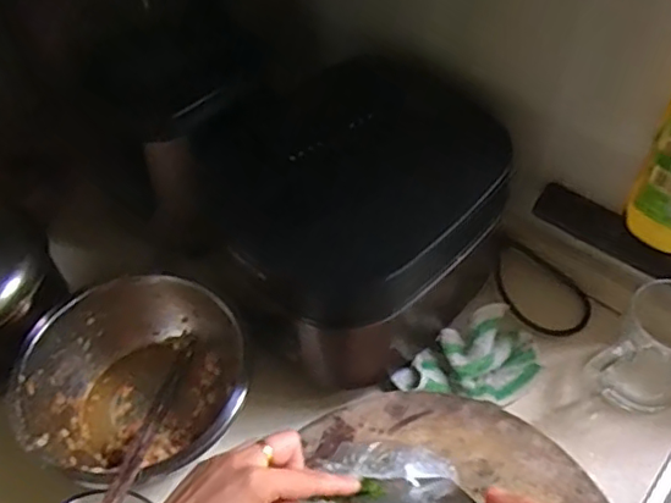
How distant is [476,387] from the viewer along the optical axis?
0.661m

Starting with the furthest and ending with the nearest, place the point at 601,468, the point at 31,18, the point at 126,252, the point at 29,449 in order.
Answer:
the point at 126,252 → the point at 31,18 → the point at 601,468 → the point at 29,449

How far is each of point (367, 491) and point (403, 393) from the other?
16.0 centimetres

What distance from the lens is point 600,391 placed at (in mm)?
671

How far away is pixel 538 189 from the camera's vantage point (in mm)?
704

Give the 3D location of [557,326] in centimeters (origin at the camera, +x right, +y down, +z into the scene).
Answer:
(24.1, 8.1, 73.3)

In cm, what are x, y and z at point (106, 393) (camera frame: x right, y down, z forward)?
(-23.7, 14.7, 70.9)

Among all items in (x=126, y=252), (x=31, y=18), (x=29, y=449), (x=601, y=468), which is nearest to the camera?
(x=29, y=449)

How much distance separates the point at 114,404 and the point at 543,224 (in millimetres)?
479

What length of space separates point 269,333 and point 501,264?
282 mm

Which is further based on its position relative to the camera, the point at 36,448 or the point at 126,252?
the point at 126,252

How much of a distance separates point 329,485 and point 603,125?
41.0cm

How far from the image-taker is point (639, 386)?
679 mm

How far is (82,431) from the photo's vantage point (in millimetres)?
675

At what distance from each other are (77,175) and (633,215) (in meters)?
0.603

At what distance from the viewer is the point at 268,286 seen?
0.617 m

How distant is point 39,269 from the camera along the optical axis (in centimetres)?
65.4

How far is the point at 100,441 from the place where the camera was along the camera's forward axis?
66.9 centimetres

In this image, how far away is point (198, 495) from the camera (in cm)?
45.7

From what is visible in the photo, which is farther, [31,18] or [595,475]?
[31,18]

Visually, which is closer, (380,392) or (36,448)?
(36,448)

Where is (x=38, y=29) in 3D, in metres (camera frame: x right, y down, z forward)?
(-0.315, -0.235, 0.727)

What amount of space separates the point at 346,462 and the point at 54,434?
301 millimetres
